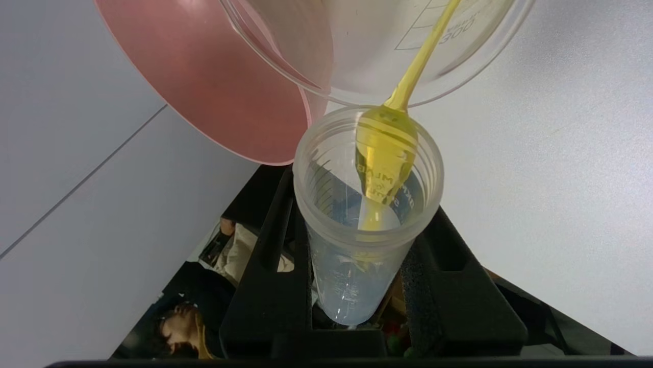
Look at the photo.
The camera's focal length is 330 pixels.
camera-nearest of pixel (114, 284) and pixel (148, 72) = Pixel (148, 72)
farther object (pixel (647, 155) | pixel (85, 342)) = Pixel (85, 342)
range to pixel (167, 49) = 0.23m
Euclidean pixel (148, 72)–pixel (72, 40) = 0.08m
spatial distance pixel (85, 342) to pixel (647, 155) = 0.66m
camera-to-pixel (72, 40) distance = 0.25m
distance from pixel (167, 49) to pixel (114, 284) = 0.40m
